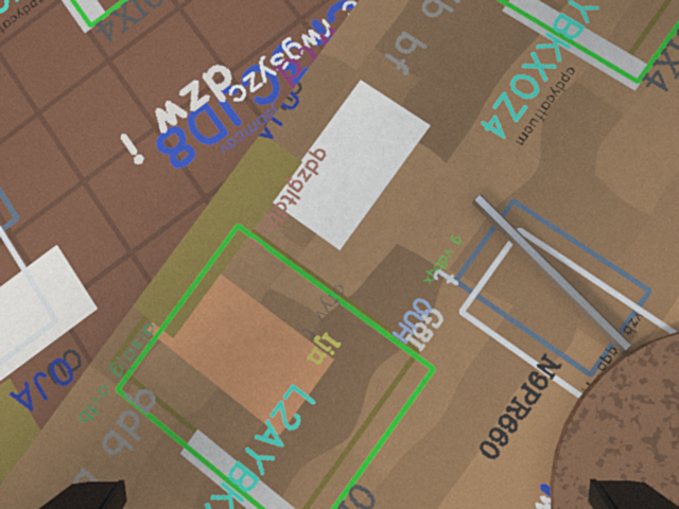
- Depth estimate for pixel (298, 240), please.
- Somewhere near 17.6 centimeters.
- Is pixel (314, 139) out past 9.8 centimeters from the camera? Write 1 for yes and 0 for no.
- 1
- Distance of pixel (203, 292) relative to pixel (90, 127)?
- It's about 6.8 centimeters.
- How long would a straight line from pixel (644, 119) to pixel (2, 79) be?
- About 20.8 centimeters apart.
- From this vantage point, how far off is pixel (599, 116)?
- The camera is 17.1 centimeters from pixel (599, 116).
